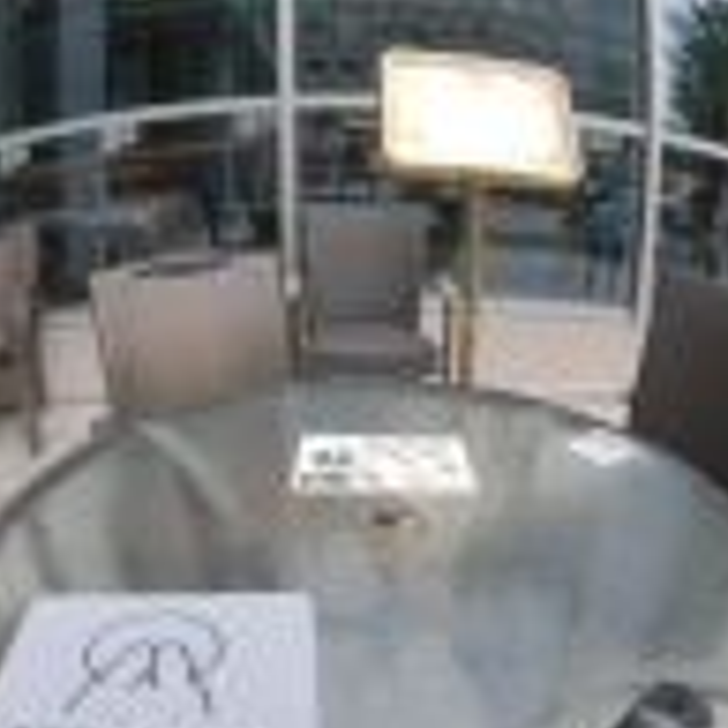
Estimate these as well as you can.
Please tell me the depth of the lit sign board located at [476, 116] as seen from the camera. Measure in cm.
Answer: 136.0 cm
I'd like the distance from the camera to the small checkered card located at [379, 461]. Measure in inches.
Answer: 32.4 in
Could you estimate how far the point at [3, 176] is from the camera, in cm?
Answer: 307.4 cm
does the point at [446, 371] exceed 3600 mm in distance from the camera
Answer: no
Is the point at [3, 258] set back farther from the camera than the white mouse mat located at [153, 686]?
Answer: yes
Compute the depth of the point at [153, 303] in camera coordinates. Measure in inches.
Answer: 63.0 in
